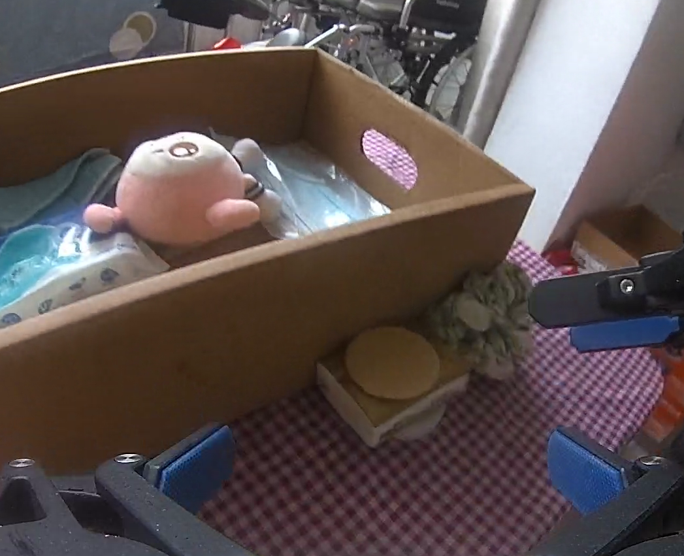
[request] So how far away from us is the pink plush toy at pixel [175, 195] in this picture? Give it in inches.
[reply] 11.7 in
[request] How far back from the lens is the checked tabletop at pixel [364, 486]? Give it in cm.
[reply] 24.9 cm
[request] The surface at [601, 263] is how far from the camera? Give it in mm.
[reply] 1050 mm
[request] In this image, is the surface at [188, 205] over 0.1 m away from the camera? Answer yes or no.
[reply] yes
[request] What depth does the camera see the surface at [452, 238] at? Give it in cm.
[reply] 27.4 cm
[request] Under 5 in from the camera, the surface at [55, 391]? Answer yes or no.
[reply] no
